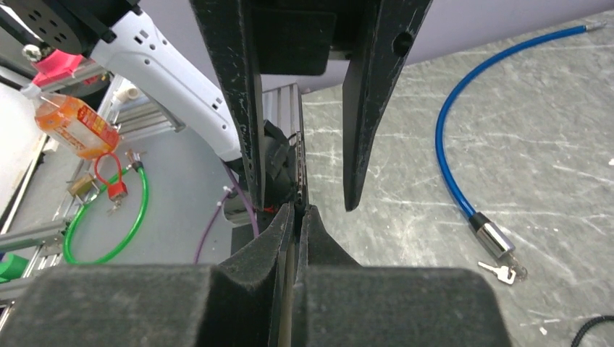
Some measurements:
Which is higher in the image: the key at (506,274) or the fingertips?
The fingertips
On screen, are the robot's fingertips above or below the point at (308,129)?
Below
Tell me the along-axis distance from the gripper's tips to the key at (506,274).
6.9 cm
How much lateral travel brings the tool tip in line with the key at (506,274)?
Right by 24.2 cm
